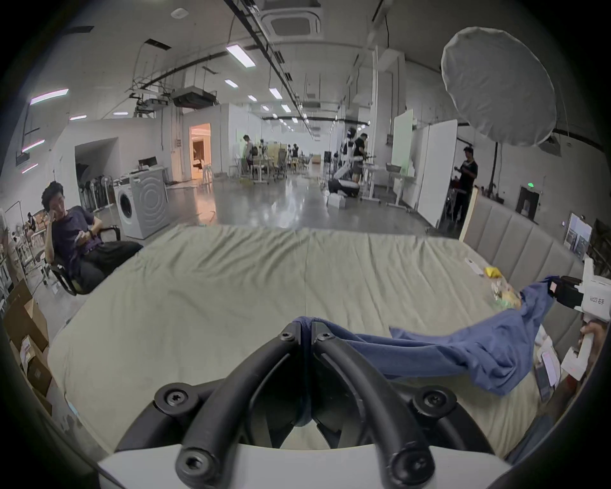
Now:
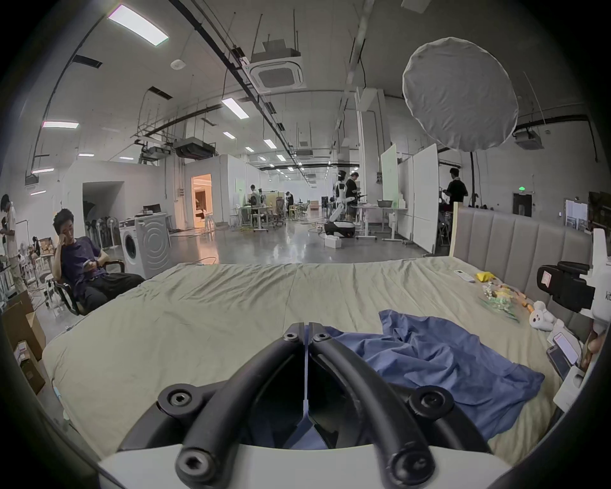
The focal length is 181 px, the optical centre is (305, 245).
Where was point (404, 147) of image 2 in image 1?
[418, 113]
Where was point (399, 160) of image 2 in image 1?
[414, 127]
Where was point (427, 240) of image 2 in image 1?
[432, 214]
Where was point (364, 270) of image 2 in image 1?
[380, 243]
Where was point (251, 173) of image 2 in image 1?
[253, 123]
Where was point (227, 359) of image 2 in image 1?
[250, 352]
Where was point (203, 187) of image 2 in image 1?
[201, 137]
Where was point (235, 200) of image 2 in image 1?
[235, 150]
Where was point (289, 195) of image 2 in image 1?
[294, 148]
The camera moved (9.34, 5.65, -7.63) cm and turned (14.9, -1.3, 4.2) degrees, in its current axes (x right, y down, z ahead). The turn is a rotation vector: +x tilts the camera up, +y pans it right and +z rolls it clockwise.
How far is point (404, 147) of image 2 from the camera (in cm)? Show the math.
In image 1: (418, 113)
Lens distortion: too large to triangulate
Estimated depth ~ 561.3 cm
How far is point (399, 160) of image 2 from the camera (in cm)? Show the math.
In image 1: (414, 127)
Lens distortion: too large to triangulate
Estimated depth ~ 369.1 cm
